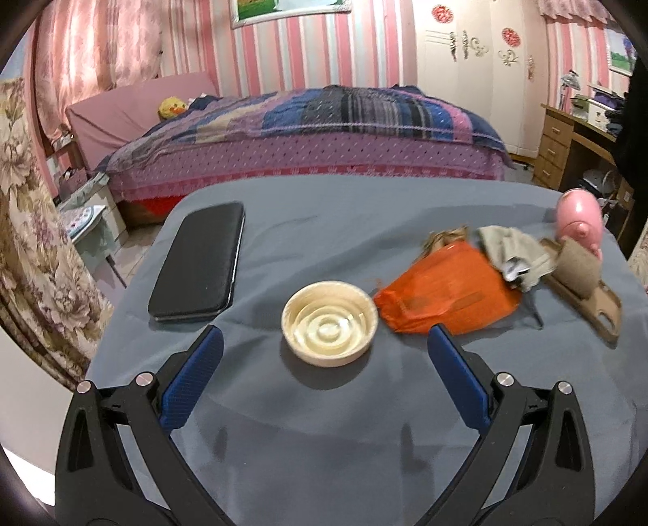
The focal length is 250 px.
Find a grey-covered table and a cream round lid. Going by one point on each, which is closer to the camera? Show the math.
Grey-covered table: at (324, 465), depth ≈ 9.9 cm
Cream round lid: at (330, 323), depth ≈ 16.0 cm
Comparison: 9.9 < 16.0
Answer: grey-covered table
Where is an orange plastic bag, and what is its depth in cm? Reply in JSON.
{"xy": [445, 295], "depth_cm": 14.9}
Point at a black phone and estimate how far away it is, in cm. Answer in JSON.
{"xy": [198, 261], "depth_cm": 20.9}
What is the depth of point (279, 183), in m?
0.32
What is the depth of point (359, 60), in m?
2.05
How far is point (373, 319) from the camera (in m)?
0.15
